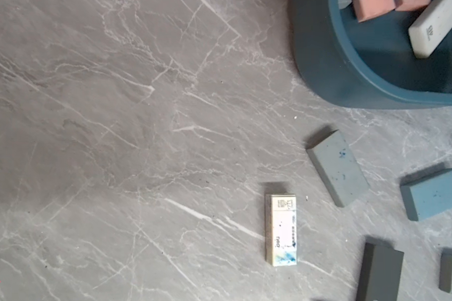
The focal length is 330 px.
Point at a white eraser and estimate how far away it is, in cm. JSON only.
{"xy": [282, 230], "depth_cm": 21.2}
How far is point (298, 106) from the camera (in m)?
0.23
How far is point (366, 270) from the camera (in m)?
0.23
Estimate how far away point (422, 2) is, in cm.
24.3
